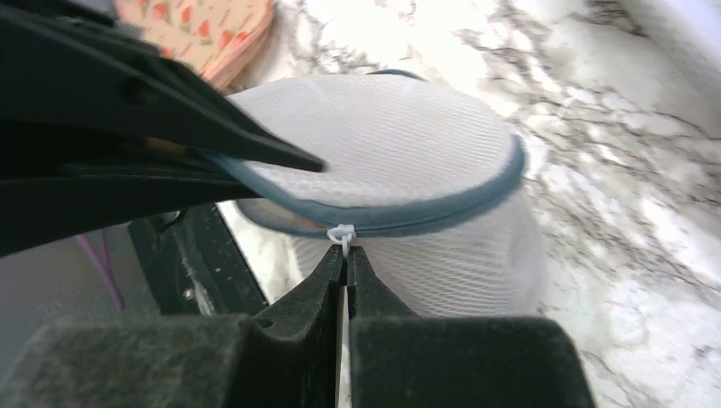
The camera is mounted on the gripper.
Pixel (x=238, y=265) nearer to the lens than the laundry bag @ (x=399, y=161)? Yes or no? no
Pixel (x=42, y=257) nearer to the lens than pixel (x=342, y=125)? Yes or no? no
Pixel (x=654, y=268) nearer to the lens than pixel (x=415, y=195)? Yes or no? no
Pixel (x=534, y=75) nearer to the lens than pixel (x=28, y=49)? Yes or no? no
